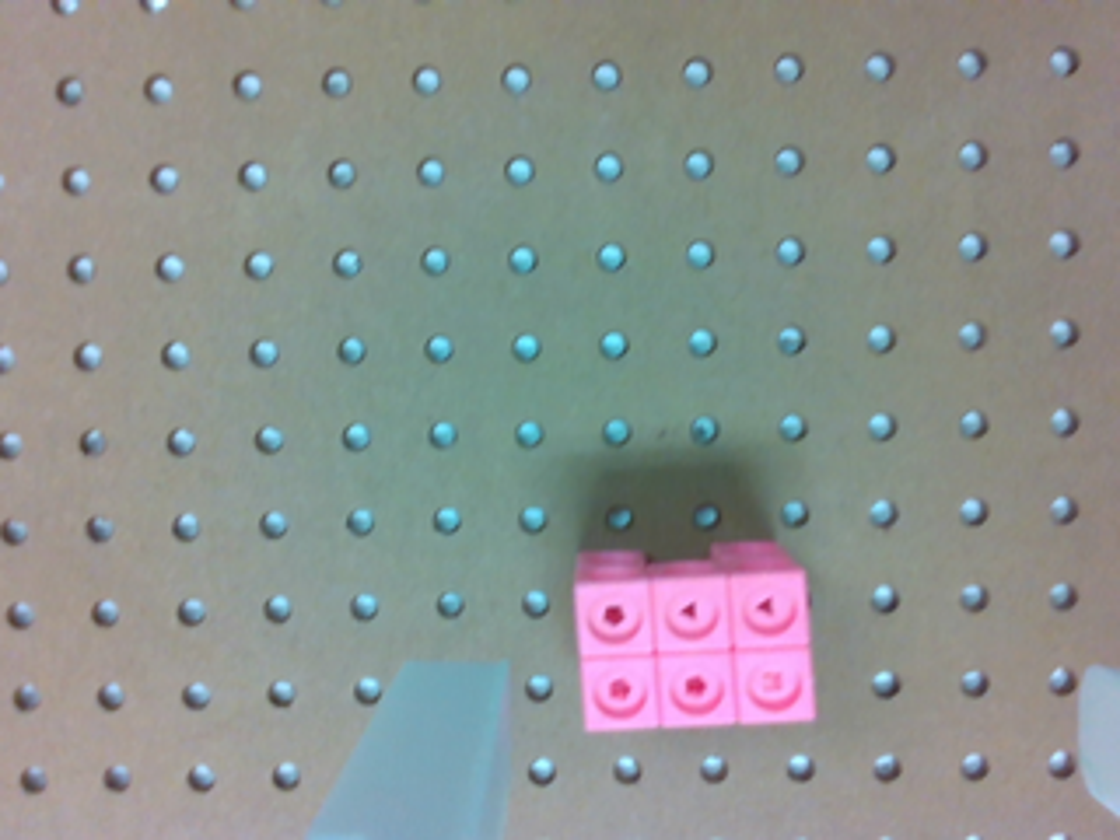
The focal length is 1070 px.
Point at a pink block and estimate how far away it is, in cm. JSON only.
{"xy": [621, 684], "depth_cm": 27.9}
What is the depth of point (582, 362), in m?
0.31
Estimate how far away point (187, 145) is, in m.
0.31
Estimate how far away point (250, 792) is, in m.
0.32
